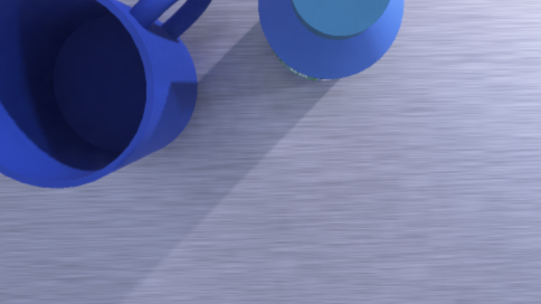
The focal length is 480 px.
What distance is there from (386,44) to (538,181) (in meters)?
0.160

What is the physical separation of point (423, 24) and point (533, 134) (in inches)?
3.56

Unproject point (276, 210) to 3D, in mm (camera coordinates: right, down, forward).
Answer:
(4, 34, 278)

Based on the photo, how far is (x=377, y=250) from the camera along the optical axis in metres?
0.279

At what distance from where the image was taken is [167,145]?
0.276 meters

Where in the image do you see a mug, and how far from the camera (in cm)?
[73, 75], 26.9 cm

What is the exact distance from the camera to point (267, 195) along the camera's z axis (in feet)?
0.910

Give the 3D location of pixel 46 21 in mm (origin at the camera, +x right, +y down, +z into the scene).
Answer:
(-106, -62, 234)

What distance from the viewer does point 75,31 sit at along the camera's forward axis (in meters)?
0.266

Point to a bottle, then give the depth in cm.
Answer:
(330, 11), 13.7 cm

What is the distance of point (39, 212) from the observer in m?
0.286

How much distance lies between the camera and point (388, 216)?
27.6 centimetres

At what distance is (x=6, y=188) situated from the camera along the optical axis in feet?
0.933

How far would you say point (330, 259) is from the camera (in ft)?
0.922

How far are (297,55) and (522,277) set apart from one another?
0.209m
